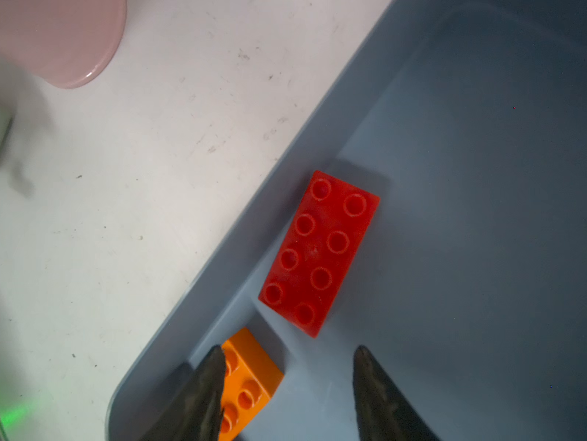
farthest of the orange brick at x=254, y=377 and the surface at x=83, y=427 = the surface at x=83, y=427
